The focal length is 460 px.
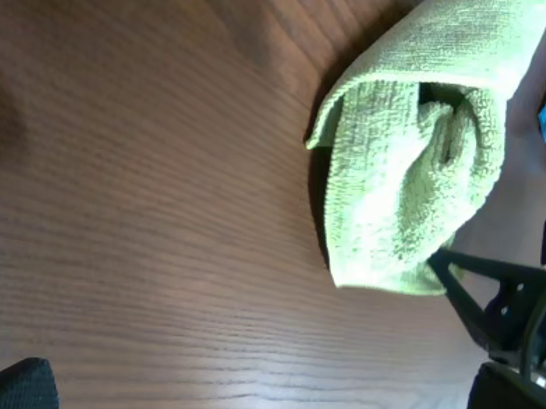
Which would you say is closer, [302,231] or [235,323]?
[235,323]

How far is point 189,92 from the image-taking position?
17.2cm

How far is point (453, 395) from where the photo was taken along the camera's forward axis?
1.908 ft

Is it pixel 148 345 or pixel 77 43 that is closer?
pixel 77 43

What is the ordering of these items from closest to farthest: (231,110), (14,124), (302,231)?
(14,124)
(231,110)
(302,231)

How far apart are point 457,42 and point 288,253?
5.32 inches

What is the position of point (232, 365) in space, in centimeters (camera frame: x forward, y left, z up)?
(23.5, 2.2, -8.5)

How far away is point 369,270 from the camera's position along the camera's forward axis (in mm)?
262

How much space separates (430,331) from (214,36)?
0.379 metres

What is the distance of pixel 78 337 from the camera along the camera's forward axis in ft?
0.540

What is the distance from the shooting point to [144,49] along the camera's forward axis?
0.155m

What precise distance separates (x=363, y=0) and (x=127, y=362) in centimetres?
20.5

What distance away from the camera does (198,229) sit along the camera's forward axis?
19.4 centimetres

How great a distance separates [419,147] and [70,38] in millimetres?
171

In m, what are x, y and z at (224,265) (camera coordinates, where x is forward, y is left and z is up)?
(0.211, 0.023, -0.029)

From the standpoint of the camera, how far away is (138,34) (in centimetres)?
15.2

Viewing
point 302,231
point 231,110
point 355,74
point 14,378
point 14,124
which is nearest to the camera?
point 14,378

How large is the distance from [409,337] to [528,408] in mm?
357

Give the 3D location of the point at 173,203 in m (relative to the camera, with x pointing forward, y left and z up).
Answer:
(0.181, 0.040, 0.000)

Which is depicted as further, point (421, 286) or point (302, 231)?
point (421, 286)

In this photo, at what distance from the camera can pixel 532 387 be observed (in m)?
0.079

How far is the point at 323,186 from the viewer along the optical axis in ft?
0.825

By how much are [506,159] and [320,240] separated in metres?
0.297
